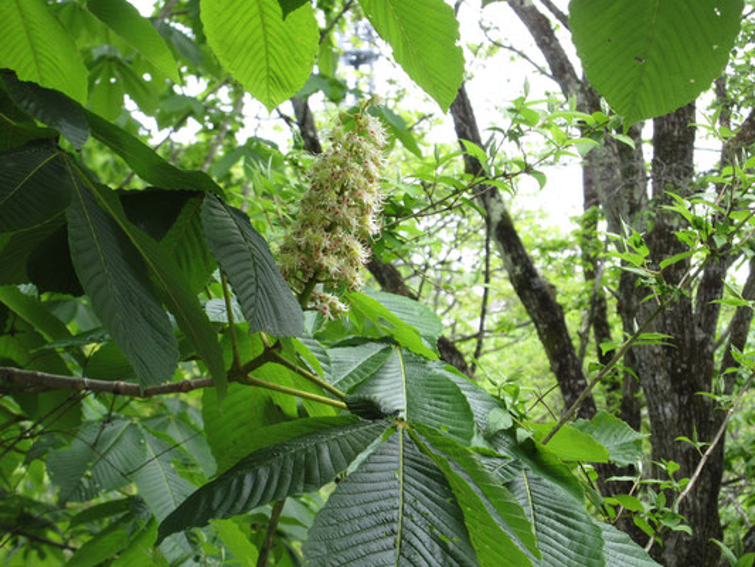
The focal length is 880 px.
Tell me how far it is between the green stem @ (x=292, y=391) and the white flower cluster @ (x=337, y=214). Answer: About 7.4 in.
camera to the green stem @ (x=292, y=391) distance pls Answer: About 31.5 in.
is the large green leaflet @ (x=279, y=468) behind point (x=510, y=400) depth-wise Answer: No.
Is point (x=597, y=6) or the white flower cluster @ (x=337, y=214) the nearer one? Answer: Point (x=597, y=6).
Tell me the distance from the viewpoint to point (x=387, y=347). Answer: About 37.8 in.
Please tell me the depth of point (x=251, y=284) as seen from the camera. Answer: About 27.7 in.
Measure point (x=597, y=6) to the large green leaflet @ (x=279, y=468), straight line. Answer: About 16.3 in.
